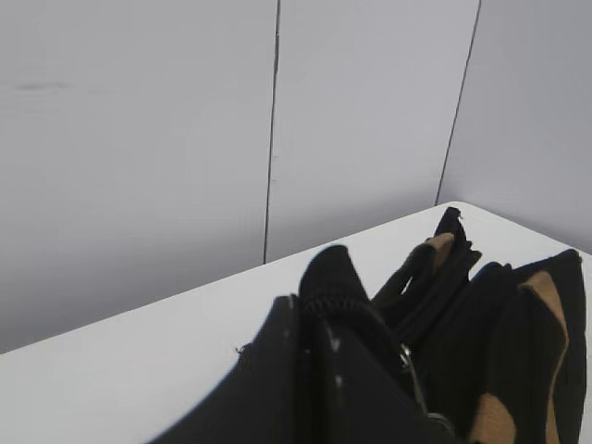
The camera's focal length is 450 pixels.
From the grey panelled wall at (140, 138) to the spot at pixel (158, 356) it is 24.5cm.
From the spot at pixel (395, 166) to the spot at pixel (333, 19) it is 31.4cm.
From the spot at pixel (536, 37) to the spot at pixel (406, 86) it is 22.3cm.
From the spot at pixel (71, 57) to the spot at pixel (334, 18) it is 34.9cm.
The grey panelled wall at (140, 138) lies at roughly 52.8cm from the camera.
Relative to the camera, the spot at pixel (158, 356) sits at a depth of 44.1cm.
